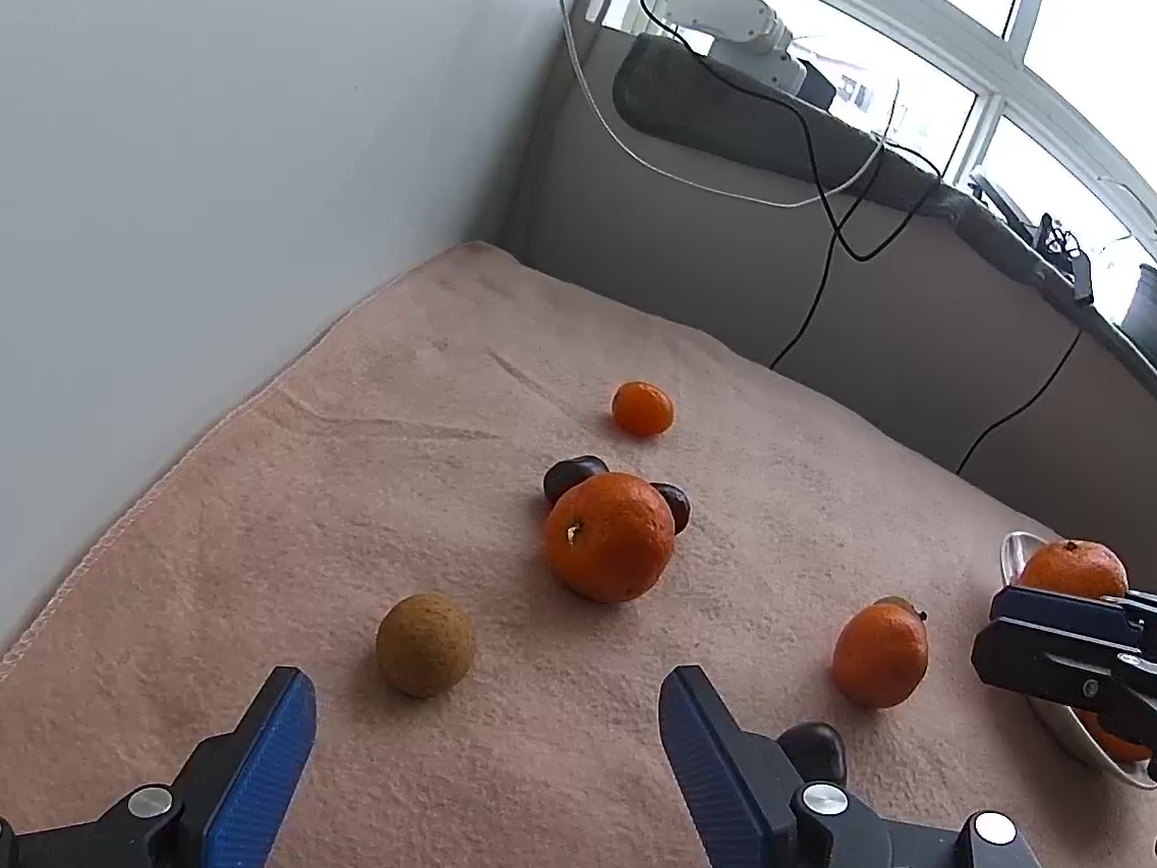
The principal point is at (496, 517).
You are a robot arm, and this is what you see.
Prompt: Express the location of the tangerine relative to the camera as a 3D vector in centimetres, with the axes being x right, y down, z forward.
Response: [3.6, 0.6, 18.3]

